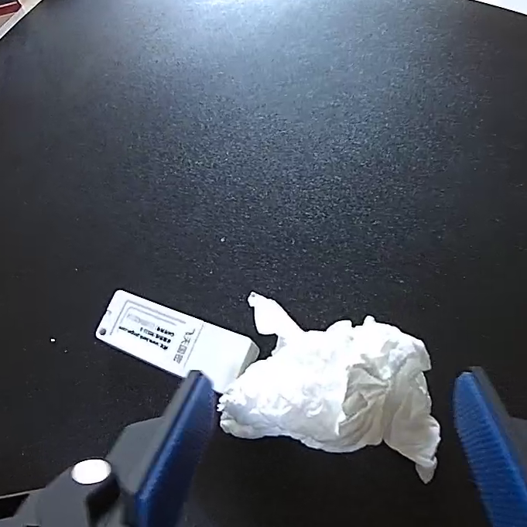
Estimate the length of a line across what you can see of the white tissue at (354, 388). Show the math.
True size ≈ 4.8 cm
Opposite edges: (253, 364), (429, 407)
Apparent size = √((429 − 253)² + (407 − 364)²) = 181 px
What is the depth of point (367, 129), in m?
0.187
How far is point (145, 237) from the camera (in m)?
0.179
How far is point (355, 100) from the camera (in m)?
0.196
